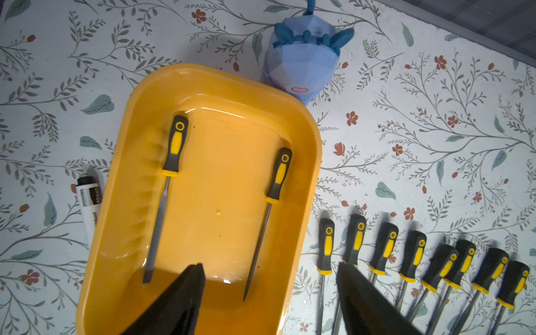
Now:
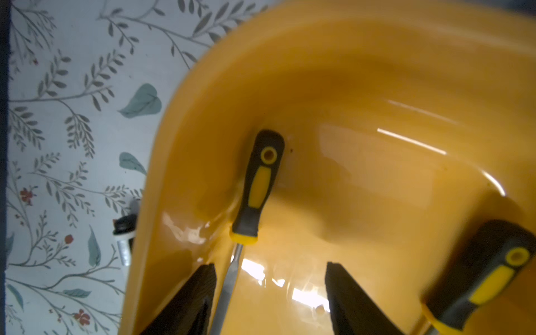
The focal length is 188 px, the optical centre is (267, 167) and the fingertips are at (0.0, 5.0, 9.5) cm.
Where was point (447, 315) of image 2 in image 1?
[271, 193]
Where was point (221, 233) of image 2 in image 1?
[156, 175]
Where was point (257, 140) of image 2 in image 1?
[173, 119]
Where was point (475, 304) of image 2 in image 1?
[279, 184]
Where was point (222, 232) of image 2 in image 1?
[156, 174]
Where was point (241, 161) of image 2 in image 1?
[165, 131]
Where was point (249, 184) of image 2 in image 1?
[170, 142]
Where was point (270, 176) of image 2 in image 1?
[181, 137]
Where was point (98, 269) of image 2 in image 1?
[53, 227]
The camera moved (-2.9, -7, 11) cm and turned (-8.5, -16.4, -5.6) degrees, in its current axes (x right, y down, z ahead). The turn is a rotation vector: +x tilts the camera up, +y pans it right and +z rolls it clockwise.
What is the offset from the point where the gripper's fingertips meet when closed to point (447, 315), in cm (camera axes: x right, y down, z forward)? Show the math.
Match in image 1: (271, 193)
Lens distortion: small
Corrected for the turn = (271, 193) rotated by (8.5, 16.4, 5.6) degrees = (325, 168)
Disparity in y = 168 - 315 = -147 px
Pixels from centre = 168 - 167 = 1 px
Depth = (focal length · move down - pixels from centre · move ahead) / disparity = (188 · (-7) - 1 · 11) / (-147) = (-1316 - 11) / (-147) = -1327 / (-147) = 9.0 cm
Right of the camera ≈ 8.7 cm
Down from the camera ≈ 6.7 cm
Offset = (right, down, depth) - fingertips = (8.7, 6.7, 9.0) - (0.0, 5.0, 9.5) = (8.7, 1.7, -0.5) cm
Between the fingers? no
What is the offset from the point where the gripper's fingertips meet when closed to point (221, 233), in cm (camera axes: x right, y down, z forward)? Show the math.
Match in image 1: (156, 175)
Lens distortion: small
Corrected for the turn = (156, 175) rotated by (8.5, 16.4, 5.6) degrees = (220, 140)
Disparity in y = 140 - 233 = -93 px
Pixels from centre = 140 - 167 = -27 px
Depth = (focal length · move down - pixels from centre · move ahead) / disparity = (188 · (-7) - (-27) · 11) / (-93) = (-1316 - (-297)) / (-93) = -1019 / (-93) = 11.0 cm
Right of the camera ≈ -2.7 cm
Down from the camera ≈ 3.6 cm
Offset = (right, down, depth) - fingertips = (-2.7, 3.6, 11.0) - (0.0, 5.0, 9.5) = (-2.7, -1.4, 1.5) cm
Between the fingers? no
